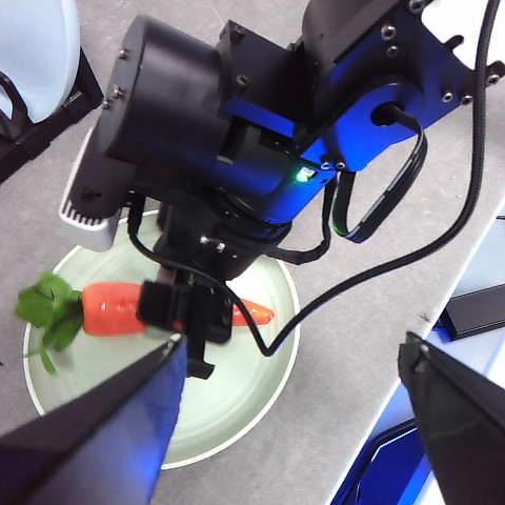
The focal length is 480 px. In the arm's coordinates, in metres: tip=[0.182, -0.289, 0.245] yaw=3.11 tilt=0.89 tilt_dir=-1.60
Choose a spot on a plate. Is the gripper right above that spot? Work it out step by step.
Plate: pixel (222, 405)
Going straight down, the gripper lands at: (296, 461)
Gap right in the image ≈ -0.054 m
Gap up in the image ≈ 0.035 m
Image right, in the arm's axes = (cos(yaw), sin(yaw)) = (cos(3.11), sin(3.11)) = (-1.000, 0.032)
Image up, in the arm's axes = (-sin(yaw), cos(yaw)) = (-0.032, -1.000)
Move = gap right × image right + gap up × image up = -0.054 × (-1.000, 0.032) + 0.035 × (-0.032, -1.000) = (0.053, -0.037) m
New position = tip + move = (0.182, -0.289) + (0.053, -0.037) = (0.235, -0.326) m
Distance to move = √(0.053² + (-0.037)²) = 0.065 m
Lined up (within 0.02 m)? 0.065 ≥ 0.02, so no
